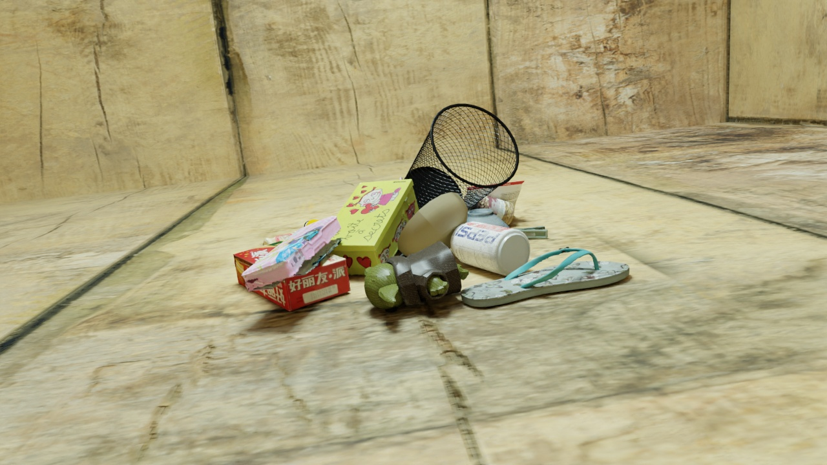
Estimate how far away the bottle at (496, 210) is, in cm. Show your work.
Edge pixels: (469, 211), (513, 217)
True span ≈ 9.9 cm
Span in the image = √((513 − 469)² + (217 − 211)²) = 44 px
Focal length ≈ 590 px
Distance = focal length × true span ÷ span in the image = 590 × 9.9 ÷ 44 = 132.8 cm
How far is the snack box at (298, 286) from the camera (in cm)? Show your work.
Edge pixels: (236, 272), (350, 288)
True span ≈ 19.9 cm
Span in the image = √((350 − 236)² + (288 − 272)²) = 115 px
Distance = focal length × true span ÷ span in the image = 590 × 19.9 ÷ 115 = 102.1 cm
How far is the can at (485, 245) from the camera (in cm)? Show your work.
Edge pixels: (450, 241), (529, 255)
True span ≈ 13.7 cm
Span in the image = √((529 − 450)² + (255 − 241)²) = 80 px
Distance = focal length × true span ÷ span in the image = 590 × 13.7 ÷ 80 = 101.0 cm
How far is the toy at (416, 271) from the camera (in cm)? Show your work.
Edge pixels: (369, 301), (466, 270)
True span ≈ 15.2 cm
Span in the image = √((466 − 369)² + (301 − 270)²) = 102 px
Distance = focal length × true span ÷ span in the image = 590 × 15.2 ÷ 102 = 87.9 cm
